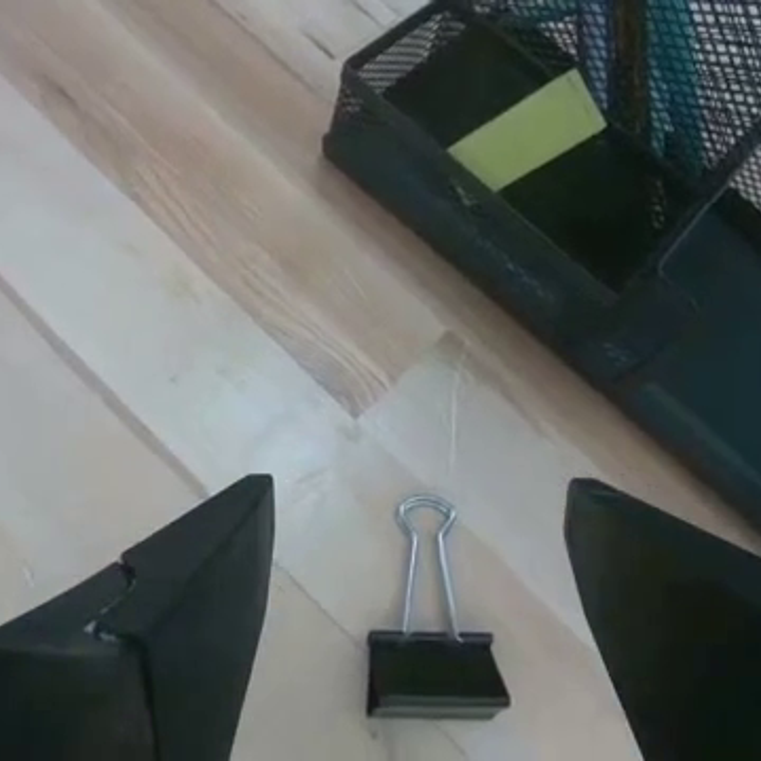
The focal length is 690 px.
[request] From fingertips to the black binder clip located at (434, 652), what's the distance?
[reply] About 8.3 centimeters straight-line.
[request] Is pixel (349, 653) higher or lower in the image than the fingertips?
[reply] Pixel (349, 653) is lower in the image.
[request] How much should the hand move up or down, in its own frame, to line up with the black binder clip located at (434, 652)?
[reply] You'd move 7.0 centimeters down.
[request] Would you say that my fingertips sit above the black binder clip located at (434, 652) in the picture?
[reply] Yes.
